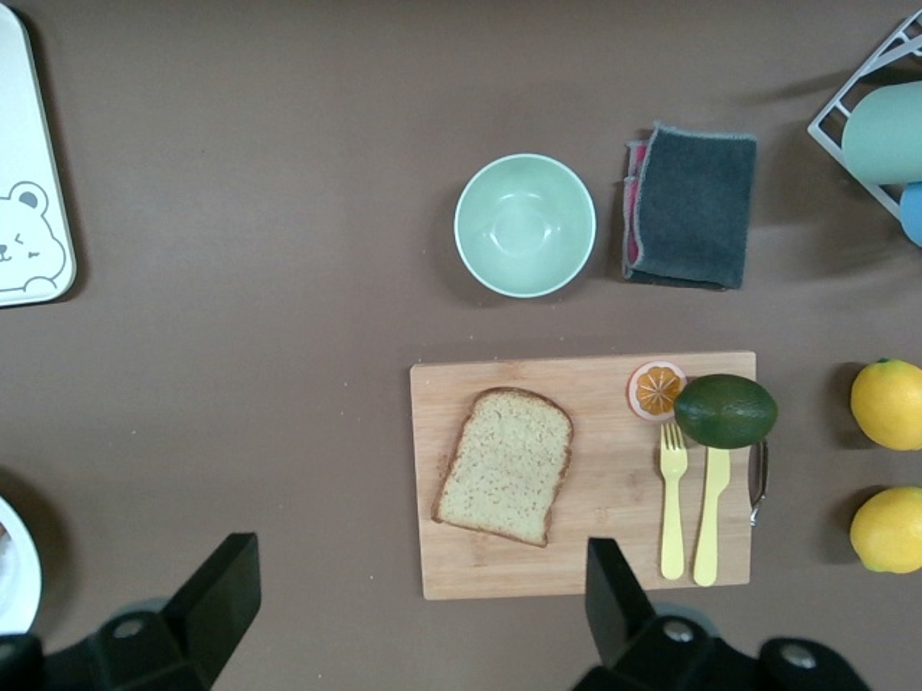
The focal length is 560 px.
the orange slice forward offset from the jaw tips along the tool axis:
36.1 centimeters
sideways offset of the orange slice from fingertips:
right: 19.4 centimeters
